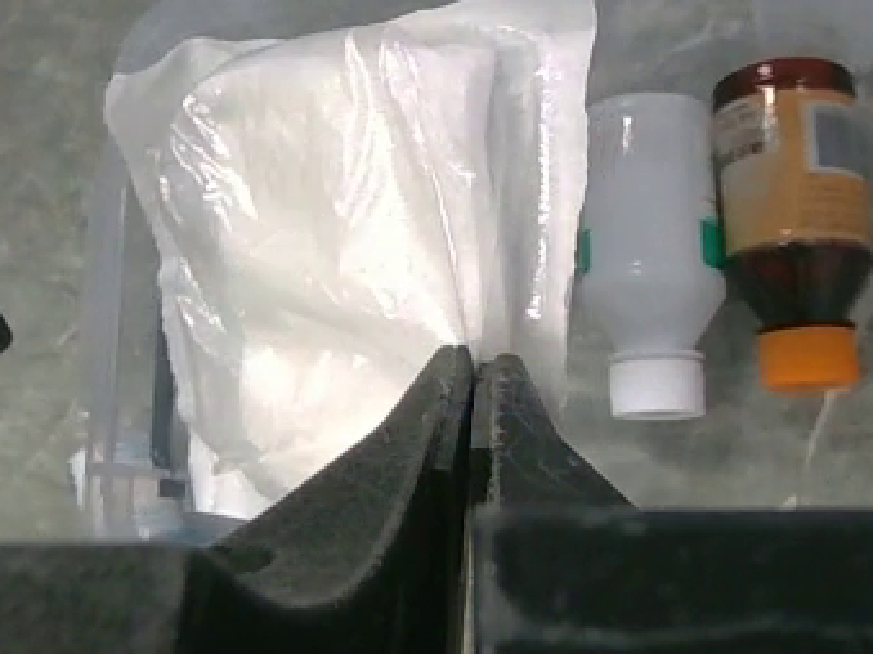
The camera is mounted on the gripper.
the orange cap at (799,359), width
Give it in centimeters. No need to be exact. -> 2 centimeters
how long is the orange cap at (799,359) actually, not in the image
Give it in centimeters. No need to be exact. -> 3 centimeters
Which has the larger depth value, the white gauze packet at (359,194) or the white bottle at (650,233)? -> the white bottle
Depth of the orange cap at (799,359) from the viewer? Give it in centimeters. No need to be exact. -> 29 centimeters
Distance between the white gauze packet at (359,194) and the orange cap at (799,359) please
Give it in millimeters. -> 179 millimeters
